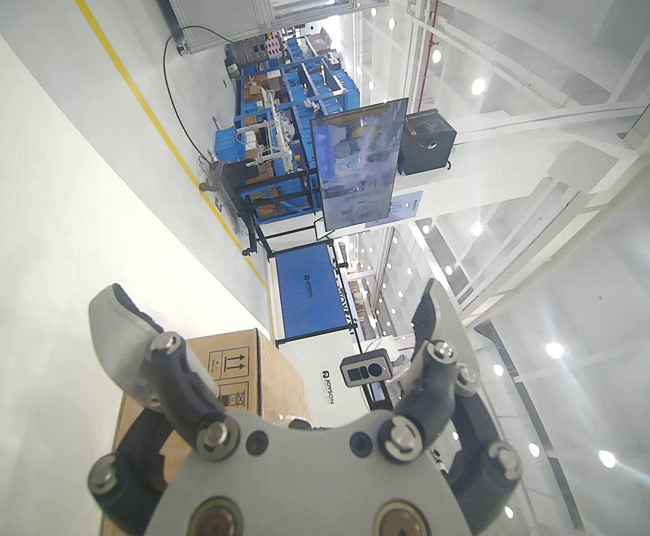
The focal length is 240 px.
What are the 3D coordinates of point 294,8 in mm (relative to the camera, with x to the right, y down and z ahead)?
(-153, -2501, 2141)

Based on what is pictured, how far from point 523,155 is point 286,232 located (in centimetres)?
337.3

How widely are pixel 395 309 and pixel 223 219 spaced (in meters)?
4.750

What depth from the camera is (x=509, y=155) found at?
9.941 feet

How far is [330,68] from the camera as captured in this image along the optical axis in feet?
13.050

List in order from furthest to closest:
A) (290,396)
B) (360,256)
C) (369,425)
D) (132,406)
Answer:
(360,256)
(290,396)
(132,406)
(369,425)

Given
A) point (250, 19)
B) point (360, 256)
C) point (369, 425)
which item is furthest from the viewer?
point (360, 256)

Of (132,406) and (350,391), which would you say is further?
(350,391)

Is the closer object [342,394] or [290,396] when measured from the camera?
[290,396]

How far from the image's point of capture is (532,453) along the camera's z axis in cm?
392.8

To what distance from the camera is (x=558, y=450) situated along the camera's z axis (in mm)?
3650

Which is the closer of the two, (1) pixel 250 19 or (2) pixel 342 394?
(1) pixel 250 19

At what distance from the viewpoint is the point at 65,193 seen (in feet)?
0.795

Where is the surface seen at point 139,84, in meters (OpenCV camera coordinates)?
(-1.119, -1.226, 1.484)

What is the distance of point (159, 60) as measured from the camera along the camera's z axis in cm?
180.5

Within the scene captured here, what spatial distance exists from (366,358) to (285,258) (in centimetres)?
382.9

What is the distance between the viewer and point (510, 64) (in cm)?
317.5

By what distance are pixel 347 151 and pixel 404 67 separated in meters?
3.547

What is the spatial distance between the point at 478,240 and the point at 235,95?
5.178m

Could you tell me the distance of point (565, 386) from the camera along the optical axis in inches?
140.34

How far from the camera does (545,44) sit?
271.4 cm

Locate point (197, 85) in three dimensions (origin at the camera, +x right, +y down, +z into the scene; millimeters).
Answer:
(-1223, -2011, 2508)

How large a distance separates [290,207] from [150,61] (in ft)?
6.468
